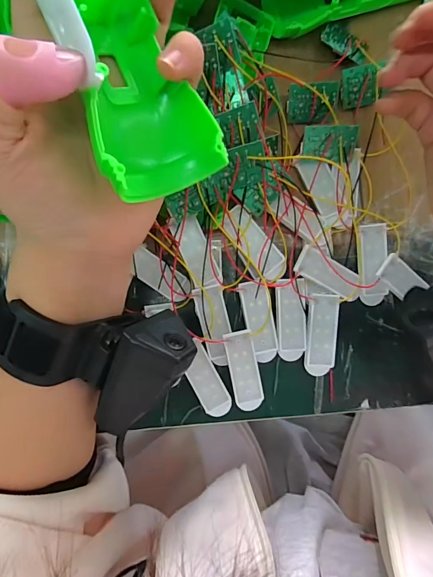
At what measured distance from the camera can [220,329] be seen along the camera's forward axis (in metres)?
0.25

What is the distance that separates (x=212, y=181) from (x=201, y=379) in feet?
0.44

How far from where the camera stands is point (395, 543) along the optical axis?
191 mm

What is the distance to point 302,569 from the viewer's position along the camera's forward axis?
194mm

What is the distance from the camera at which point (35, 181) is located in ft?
0.41

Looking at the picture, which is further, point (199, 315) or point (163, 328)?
point (199, 315)

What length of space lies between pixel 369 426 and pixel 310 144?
29.0cm

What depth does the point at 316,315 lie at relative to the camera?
0.26m

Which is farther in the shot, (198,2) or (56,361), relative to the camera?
(198,2)

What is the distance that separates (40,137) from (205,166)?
0.203ft

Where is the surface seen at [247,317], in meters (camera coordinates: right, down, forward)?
(0.022, 0.021, 0.258)

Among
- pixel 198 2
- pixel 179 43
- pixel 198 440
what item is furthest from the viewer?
pixel 198 440

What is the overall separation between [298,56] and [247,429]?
1.127 ft

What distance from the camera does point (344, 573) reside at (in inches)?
8.59

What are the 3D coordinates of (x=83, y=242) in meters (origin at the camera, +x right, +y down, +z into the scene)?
(-0.057, -0.020, 0.153)

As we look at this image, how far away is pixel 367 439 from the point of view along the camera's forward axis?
0.37 m

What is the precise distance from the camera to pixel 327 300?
26.1 centimetres

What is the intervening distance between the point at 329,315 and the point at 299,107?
15.1 centimetres

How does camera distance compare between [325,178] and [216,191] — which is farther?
[325,178]

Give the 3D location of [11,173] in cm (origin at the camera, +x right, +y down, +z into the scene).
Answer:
(-7.0, -3.9, 12.0)

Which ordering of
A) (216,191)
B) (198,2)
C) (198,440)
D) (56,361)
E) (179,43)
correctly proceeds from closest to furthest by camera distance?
(179,43) < (56,361) < (216,191) < (198,2) < (198,440)

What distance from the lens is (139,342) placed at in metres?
0.17

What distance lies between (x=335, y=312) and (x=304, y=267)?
4.0cm
